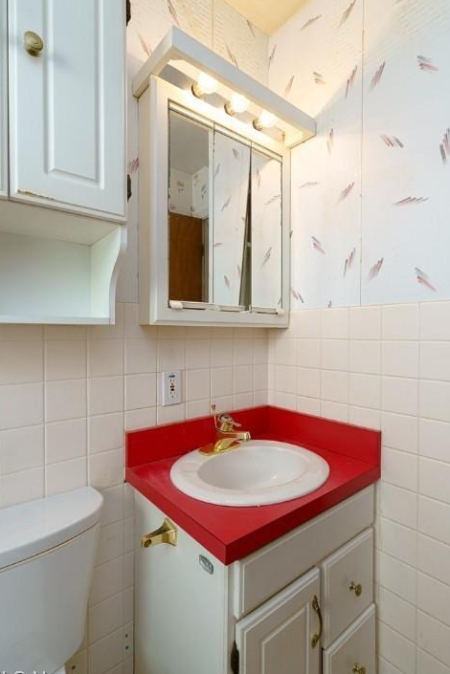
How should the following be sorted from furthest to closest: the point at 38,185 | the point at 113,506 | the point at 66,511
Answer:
1. the point at 113,506
2. the point at 66,511
3. the point at 38,185

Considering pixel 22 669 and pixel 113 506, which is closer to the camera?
pixel 22 669

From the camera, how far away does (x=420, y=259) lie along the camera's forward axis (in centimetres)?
97

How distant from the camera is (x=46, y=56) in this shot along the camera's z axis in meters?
0.67

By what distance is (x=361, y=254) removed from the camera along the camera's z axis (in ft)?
3.67

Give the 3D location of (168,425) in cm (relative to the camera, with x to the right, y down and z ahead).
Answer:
(-19, 31, 113)

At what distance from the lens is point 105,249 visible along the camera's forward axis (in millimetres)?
890

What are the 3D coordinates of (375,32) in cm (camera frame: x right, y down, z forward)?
(49, -99, 106)

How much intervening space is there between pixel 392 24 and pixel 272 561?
158 cm

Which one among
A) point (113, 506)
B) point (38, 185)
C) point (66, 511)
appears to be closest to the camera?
point (38, 185)

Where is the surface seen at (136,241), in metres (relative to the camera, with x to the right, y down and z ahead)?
(-0.29, -0.31, 1.06)

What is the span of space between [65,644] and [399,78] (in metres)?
1.82

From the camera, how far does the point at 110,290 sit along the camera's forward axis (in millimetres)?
875

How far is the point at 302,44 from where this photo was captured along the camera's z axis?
129 centimetres

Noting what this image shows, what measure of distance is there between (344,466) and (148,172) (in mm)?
1116

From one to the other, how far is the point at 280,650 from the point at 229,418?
0.63 m

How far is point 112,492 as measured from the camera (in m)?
1.02

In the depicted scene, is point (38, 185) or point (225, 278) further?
point (225, 278)

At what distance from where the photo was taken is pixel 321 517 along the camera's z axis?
89 centimetres

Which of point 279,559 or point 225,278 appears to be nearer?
point 279,559

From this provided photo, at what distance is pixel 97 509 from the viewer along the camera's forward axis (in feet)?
2.81

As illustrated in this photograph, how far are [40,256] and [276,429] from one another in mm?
1087

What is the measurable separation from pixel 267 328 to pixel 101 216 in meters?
0.85
